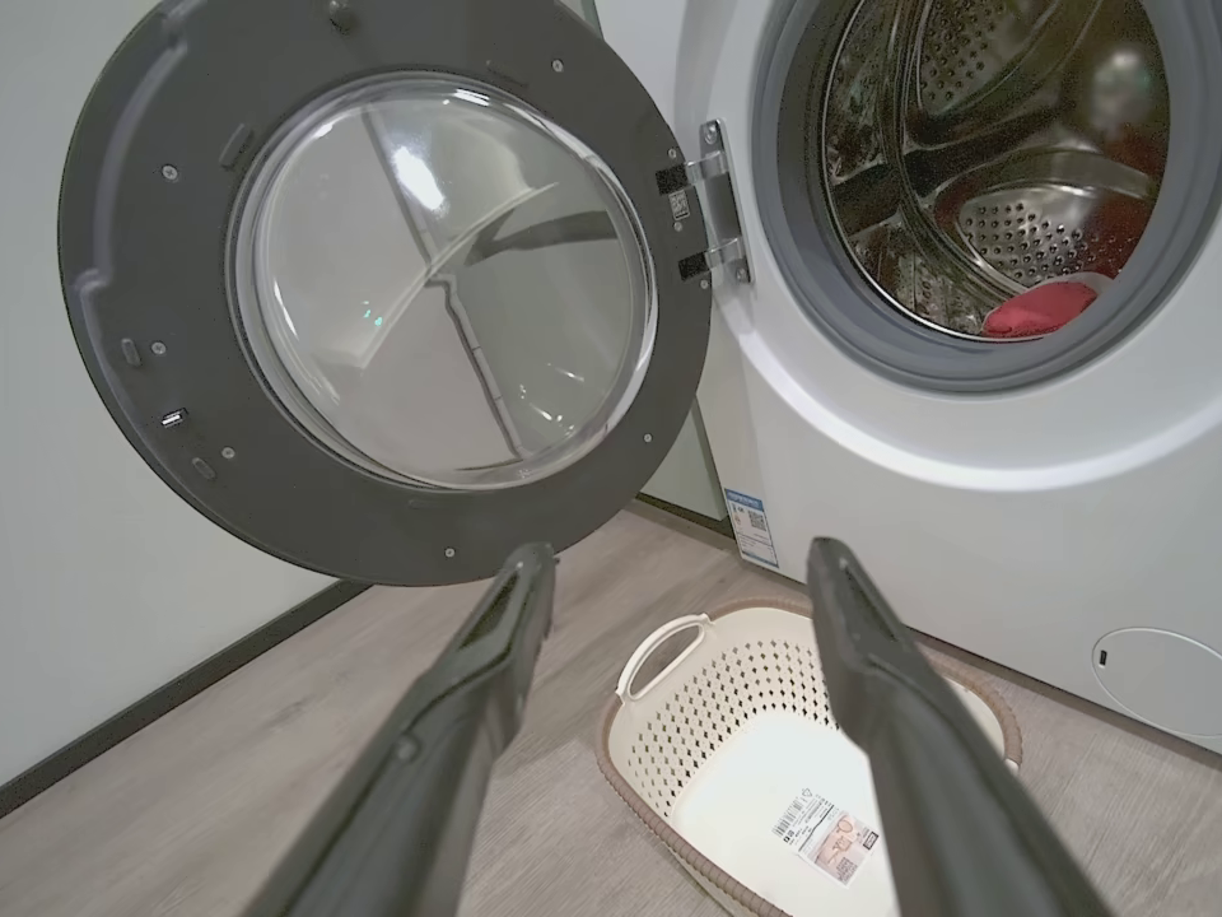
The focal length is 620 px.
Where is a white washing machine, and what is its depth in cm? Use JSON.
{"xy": [1134, 510], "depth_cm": 44.2}
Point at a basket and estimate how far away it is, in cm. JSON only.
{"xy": [752, 753], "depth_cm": 62.8}
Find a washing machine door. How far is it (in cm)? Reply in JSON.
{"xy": [382, 293], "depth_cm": 41.4}
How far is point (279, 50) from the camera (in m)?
0.36
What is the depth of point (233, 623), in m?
1.04
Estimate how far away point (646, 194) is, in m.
0.52
